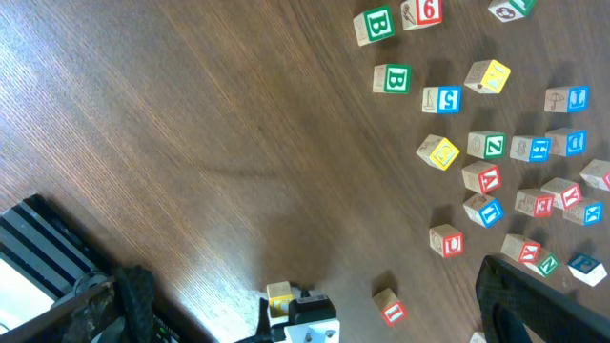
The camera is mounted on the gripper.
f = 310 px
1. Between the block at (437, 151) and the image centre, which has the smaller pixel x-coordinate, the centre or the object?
the centre
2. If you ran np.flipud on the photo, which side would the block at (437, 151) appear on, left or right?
right
